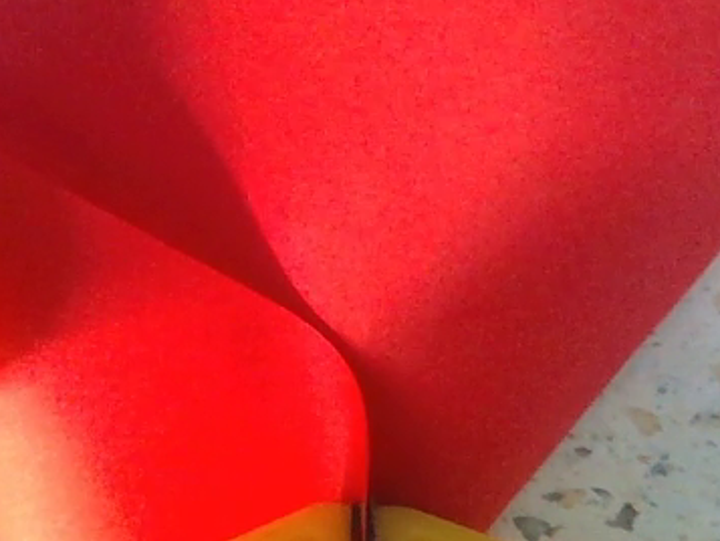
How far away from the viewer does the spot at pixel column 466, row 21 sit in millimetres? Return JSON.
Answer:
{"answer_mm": 74}
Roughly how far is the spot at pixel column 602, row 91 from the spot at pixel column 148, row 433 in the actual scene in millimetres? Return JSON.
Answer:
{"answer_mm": 63}
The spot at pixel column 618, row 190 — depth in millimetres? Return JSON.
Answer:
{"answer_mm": 75}
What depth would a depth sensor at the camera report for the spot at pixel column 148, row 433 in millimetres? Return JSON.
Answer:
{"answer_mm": 94}
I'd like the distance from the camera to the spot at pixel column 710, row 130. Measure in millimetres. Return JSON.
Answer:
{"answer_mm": 72}
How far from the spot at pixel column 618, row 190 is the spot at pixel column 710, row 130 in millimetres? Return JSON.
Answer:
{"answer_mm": 10}
